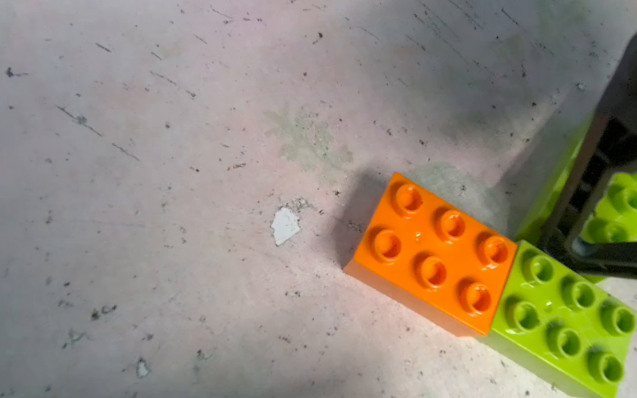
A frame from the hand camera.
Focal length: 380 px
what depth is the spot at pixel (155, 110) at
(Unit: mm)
142 mm.
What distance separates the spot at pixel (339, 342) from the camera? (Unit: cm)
12.3 cm.
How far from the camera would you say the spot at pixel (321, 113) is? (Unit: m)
0.148 m.
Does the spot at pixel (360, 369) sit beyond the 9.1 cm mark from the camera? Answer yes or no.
Yes.
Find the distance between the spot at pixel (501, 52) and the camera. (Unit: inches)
6.5 in.
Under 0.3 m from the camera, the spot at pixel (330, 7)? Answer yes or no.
Yes.
